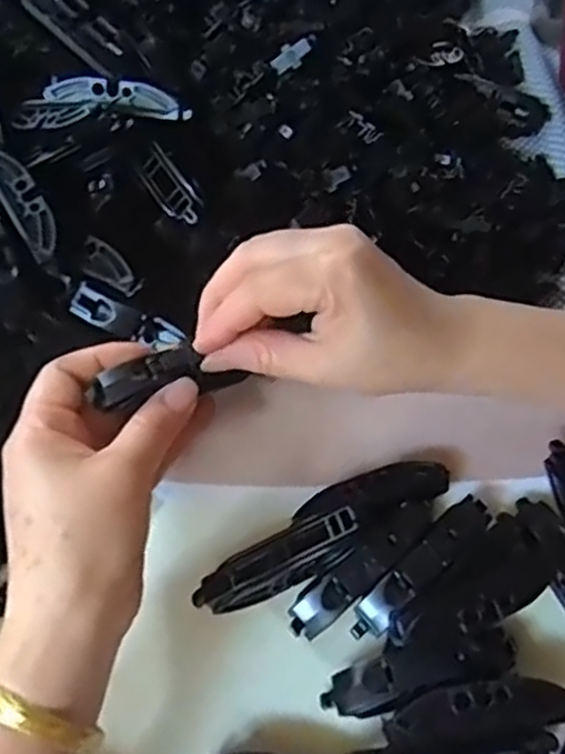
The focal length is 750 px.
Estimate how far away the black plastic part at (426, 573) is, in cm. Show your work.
Edges: (484, 503), (358, 638)
Real span ≈ 8.3 cm
Span in the image = sqrt((484 - 358)^2 + (638 - 503)^2) = 185 px
Distance = focal length * real span / span in the image = 750 * 8.3 / 185 = 33.6 cm
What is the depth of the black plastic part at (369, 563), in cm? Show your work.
Edges: (293, 629), (432, 503)
Real span ≈ 8.4 cm
Span in the image = sqrt((432 - 293)^2 + (629 - 503)^2) = 188 px
Distance = focal length * real span / span in the image = 750 * 8.4 / 188 = 33.5 cm
